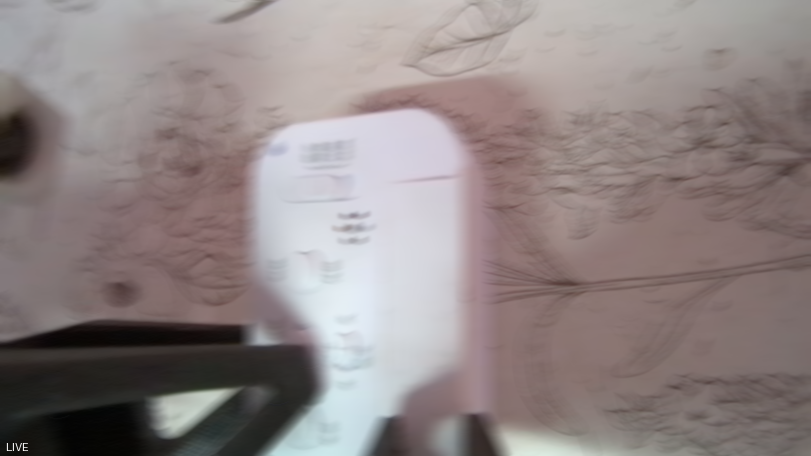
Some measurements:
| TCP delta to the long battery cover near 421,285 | 0 centimeters to the left; 3 centimeters up; 2 centimeters forward. |
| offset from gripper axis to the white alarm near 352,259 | 2 centimeters to the left; 4 centimeters up. |
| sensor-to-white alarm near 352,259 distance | 10 centimeters. |
